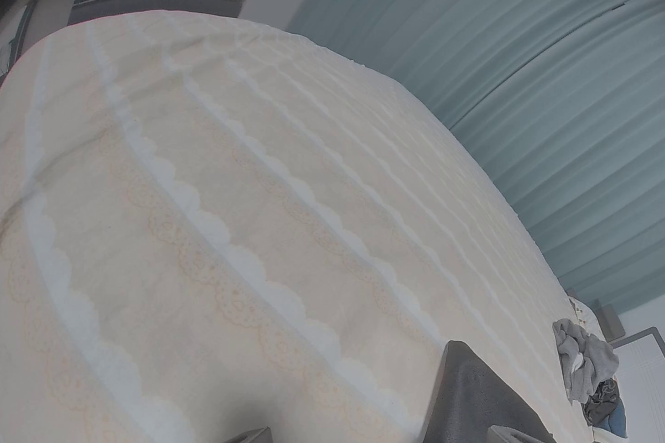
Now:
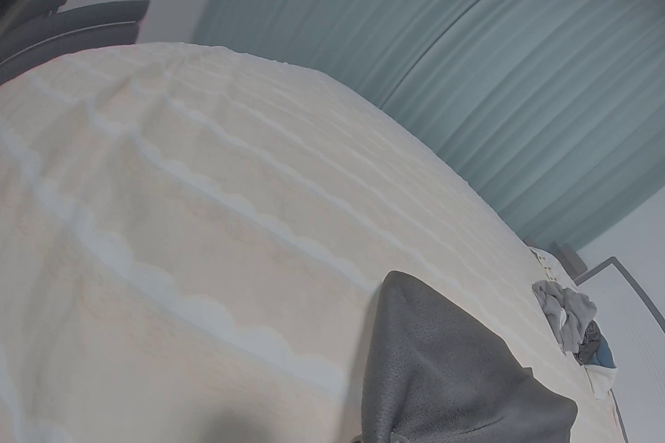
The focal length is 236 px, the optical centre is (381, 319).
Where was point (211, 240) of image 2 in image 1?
[199, 138]
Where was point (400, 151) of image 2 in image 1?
[442, 156]
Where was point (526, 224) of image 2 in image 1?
[572, 274]
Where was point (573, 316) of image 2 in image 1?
[590, 364]
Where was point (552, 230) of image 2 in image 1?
[597, 286]
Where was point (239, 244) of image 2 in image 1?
[216, 146]
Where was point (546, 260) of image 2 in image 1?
[583, 313]
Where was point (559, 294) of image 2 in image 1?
[582, 338]
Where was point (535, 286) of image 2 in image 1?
[556, 323]
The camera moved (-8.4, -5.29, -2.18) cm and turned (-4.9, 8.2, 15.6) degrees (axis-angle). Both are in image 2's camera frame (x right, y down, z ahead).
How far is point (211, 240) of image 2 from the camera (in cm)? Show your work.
In image 1: (199, 138)
Lens distortion: too large to triangulate
Depth by eye: about 10.5 cm
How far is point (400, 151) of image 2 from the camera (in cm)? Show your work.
In image 1: (442, 156)
Lens distortion: too large to triangulate
Depth by eye: about 48.5 cm
